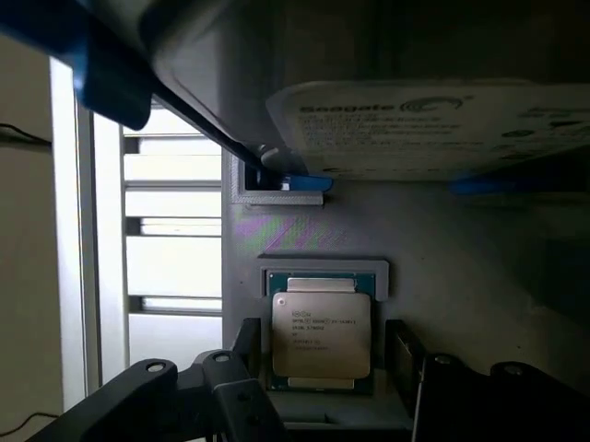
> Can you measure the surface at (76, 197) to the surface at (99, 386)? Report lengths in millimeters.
96 millimeters
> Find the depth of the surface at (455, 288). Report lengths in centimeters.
16 centimeters
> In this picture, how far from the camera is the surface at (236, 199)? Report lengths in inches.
5 inches
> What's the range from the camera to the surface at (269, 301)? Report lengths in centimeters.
16 centimeters
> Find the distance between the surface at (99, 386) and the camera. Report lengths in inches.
7 inches
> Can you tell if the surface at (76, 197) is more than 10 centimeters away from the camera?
yes
